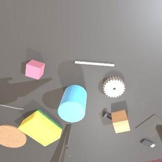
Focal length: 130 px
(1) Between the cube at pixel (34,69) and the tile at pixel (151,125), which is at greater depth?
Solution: the tile
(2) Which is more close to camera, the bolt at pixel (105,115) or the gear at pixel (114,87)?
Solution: the gear
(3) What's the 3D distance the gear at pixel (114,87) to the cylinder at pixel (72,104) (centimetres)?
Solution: 9.3 cm
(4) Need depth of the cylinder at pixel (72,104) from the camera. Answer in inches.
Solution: 9.3 in
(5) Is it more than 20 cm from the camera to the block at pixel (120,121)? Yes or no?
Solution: yes
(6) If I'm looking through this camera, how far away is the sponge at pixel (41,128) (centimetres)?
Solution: 31.5 cm
